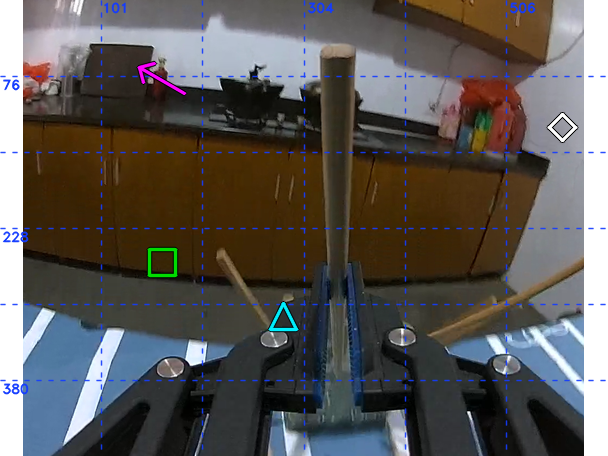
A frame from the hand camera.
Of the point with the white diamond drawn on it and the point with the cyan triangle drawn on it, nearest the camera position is the point with the cyan triangle drawn on it.
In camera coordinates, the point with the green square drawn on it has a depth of 1.50 meters.
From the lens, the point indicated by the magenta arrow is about 1.54 meters away.
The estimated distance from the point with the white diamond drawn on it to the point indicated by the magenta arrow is 2.50 meters.
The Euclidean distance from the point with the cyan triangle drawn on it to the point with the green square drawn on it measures 1.57 meters.
